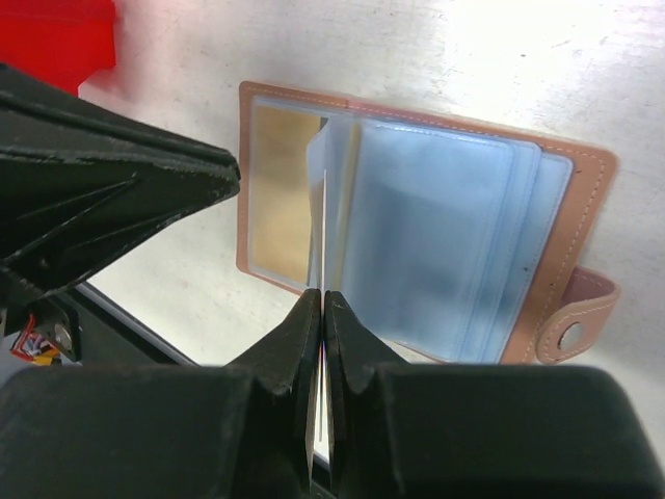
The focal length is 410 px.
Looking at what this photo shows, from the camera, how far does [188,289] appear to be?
0.933 ft

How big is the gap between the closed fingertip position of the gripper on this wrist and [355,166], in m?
0.06

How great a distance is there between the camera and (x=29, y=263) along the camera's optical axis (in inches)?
5.30

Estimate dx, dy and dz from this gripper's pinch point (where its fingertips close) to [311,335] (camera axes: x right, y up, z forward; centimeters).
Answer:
(-0.2, -0.3, -4.6)

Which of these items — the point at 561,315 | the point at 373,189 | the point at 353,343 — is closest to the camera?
the point at 353,343

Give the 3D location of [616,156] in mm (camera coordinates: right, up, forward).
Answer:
(92, 29, 129)

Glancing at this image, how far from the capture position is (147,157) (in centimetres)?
13.3

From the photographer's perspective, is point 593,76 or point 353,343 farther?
point 593,76

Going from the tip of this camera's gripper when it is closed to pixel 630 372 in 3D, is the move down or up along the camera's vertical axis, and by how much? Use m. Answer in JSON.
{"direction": "down", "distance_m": 0.027}

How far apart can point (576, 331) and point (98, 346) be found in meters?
0.42

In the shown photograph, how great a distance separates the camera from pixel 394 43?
156 mm

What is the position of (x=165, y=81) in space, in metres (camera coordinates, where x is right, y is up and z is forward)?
(-0.094, 0.095, 0.231)

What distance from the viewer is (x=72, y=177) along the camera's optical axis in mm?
126

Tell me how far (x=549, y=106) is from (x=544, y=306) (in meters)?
0.07

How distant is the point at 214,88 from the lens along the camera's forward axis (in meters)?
0.21

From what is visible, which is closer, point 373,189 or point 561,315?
point 561,315

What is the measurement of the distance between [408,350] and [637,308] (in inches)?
3.58

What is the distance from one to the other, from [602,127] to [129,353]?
0.38m

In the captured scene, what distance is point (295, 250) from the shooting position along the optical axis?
0.687ft

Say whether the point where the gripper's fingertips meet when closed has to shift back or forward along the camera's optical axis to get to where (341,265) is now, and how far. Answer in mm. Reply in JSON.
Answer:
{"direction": "forward", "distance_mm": 46}

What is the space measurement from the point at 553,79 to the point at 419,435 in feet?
0.46

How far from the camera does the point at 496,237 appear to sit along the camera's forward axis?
0.500 ft

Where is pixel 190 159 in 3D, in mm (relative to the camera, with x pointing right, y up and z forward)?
(-50, 32, 146)

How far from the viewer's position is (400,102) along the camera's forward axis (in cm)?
16.2

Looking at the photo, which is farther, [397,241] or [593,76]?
[397,241]

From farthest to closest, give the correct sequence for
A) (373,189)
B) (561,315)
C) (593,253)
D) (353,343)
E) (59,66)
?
(59,66)
(373,189)
(593,253)
(561,315)
(353,343)
